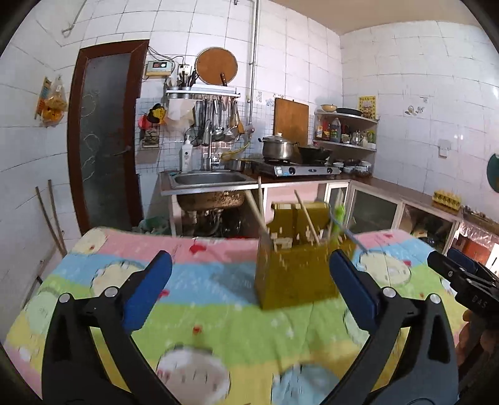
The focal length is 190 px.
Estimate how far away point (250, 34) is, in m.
1.331
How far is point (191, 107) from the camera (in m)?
1.250
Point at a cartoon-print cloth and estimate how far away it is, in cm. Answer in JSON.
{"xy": [208, 342], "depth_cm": 21.3}
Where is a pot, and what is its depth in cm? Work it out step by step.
Pixel: (278, 148)
Edges: (276, 159), (278, 135)
Size in the image = sqrt((278 - 276)^2 + (159 - 135)^2) = 24 px
Actual size: about 18.1 cm
Depth = focal length * actual size / size in the image = 190 * 18.1 / 24 = 143.3 cm
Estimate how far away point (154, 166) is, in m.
1.369
